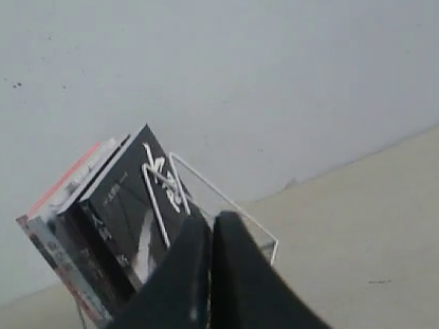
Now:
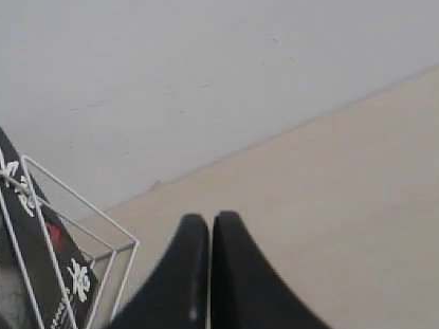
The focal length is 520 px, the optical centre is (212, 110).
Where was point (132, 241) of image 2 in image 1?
[272, 240]
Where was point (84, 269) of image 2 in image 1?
hidden
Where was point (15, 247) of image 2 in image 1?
[166, 241]
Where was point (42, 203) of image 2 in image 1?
[187, 199]
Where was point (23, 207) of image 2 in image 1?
[171, 203]
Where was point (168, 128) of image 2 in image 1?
[305, 124]
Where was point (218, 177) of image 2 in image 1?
[360, 175]
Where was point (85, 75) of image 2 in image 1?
[221, 72]
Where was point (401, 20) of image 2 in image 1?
out of view
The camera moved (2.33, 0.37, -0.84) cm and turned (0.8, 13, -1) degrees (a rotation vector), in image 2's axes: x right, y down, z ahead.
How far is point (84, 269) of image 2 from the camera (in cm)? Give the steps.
Match in image 1: hidden, so can't triangulate
Depth by eye ≈ 57.4 cm
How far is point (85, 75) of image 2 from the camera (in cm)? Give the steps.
Match in image 1: (221, 72)
Lens distortion: small
Without the rotation = (221, 72) rotated by (-0.8, -13, 1) degrees = (102, 78)
Shift in x = 102 − 85 = 17 px
Pixels from centre = 102 − 212 = -110 px
Depth = (focal length × move right − pixels from centre × move ahead) / shift = (520 × 2.33 − (-110) × (-0.84)) / 17 = (1211.6 − 92.4) / 17 = 1119.2 / 17 = 65.8 cm
